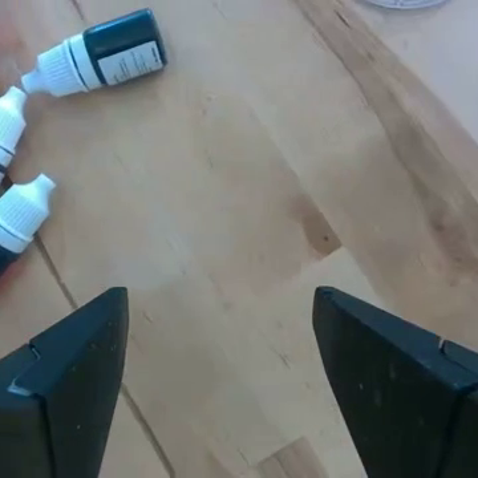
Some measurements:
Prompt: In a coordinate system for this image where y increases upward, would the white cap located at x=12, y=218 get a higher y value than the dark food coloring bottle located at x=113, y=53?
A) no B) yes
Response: A

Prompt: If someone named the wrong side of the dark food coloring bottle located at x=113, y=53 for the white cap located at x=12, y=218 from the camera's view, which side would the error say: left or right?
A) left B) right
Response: B

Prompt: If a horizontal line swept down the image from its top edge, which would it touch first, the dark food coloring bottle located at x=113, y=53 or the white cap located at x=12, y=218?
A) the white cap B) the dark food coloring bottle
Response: B

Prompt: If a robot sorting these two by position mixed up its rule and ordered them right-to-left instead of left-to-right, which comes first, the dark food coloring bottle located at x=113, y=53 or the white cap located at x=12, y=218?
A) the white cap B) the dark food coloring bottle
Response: B

